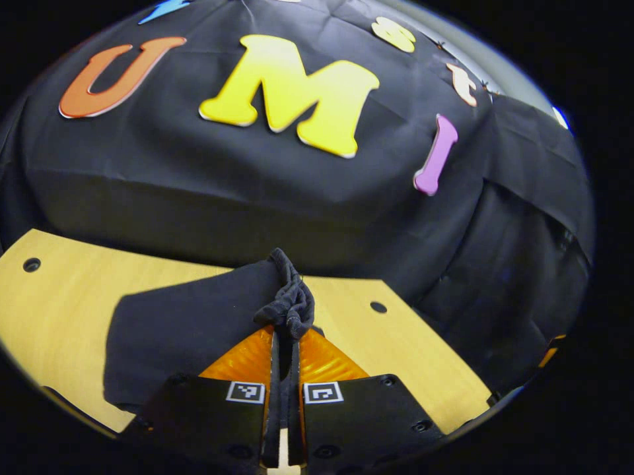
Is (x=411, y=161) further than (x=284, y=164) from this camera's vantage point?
Yes

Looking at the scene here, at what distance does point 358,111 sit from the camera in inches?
16.38

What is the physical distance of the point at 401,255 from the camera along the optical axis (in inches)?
30.18

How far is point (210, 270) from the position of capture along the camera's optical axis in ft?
1.405

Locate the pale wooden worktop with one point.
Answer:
(60, 297)

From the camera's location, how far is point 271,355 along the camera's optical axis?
8.8cm

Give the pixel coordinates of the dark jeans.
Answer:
(185, 330)

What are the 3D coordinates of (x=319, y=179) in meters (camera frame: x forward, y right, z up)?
(0.459, 0.009, 0.149)

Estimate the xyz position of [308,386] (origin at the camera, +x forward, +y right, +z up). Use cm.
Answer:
(6.0, -0.1, -6.2)

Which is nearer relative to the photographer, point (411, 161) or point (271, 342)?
point (271, 342)

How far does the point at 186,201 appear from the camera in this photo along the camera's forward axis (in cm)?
34.6

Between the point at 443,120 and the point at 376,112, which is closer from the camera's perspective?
the point at 376,112

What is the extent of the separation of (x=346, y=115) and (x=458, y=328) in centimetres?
102.2

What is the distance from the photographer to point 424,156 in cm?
57.6

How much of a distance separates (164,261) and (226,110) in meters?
0.384

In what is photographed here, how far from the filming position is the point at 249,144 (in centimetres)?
35.3

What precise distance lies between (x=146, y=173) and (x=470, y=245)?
44.59 inches

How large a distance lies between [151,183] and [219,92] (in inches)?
9.35

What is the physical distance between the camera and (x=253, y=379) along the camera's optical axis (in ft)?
0.219
